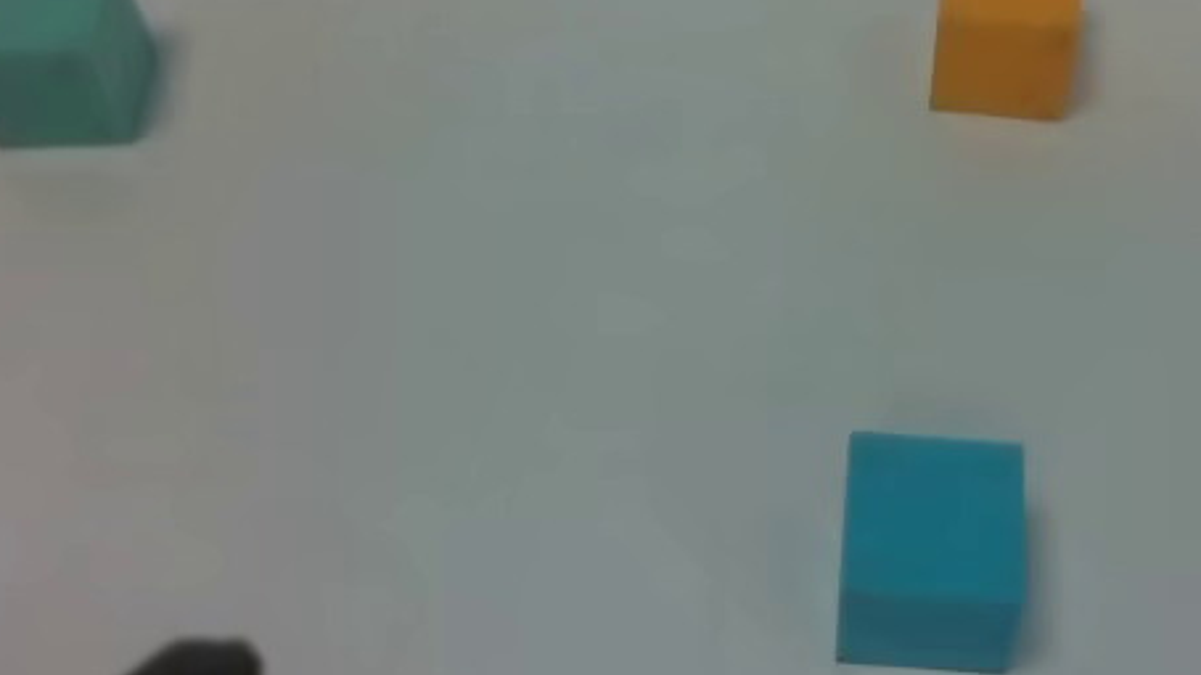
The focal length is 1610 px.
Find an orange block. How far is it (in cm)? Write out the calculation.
Location: (1009, 22)
Endpoints: (937, 13), (1080, 27)
Size in the image = sqrt((1080 - 937)**2 + (27 - 13)**2) = 144 px
Real size ~ 4.1 cm
Depth = focal length * real size / size in the image = 1610 * 4.1 / 144 = 45.8 cm
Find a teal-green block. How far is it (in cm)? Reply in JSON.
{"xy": [48, 48], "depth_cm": 45.7}
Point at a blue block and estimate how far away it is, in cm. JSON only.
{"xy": [932, 554], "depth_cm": 36.0}
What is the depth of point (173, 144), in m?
0.490
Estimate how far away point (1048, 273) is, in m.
0.456
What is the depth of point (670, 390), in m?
0.434
